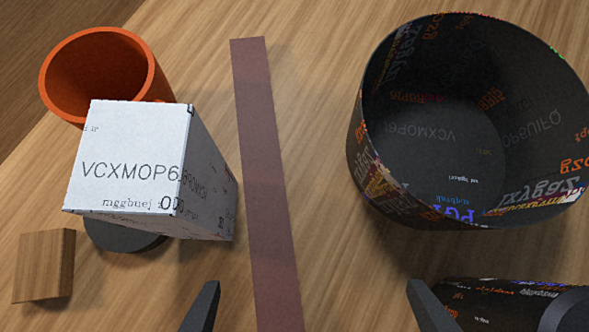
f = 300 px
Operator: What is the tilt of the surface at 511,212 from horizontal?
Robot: 85°
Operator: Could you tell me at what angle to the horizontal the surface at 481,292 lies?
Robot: 90°
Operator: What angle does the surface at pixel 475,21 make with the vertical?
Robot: 4°
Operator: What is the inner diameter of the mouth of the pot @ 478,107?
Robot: 156mm
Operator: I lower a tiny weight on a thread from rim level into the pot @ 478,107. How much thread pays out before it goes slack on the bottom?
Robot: 79mm
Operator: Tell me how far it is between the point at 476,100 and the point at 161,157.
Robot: 287mm
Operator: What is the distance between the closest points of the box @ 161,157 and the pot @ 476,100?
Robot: 93mm
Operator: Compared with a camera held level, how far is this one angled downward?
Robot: 72°
